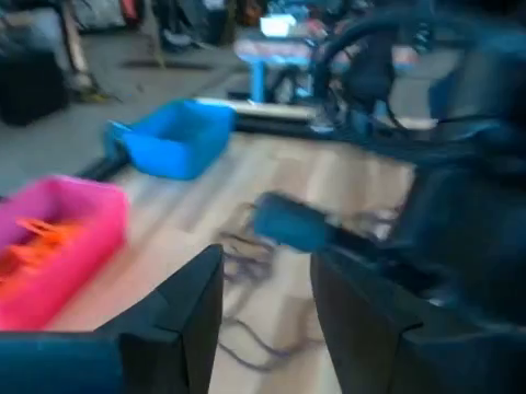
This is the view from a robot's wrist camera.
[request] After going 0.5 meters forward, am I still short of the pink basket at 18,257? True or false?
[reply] false
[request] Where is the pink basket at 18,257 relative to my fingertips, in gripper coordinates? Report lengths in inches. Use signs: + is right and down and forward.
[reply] (-9.9, 5.3, 9.5)
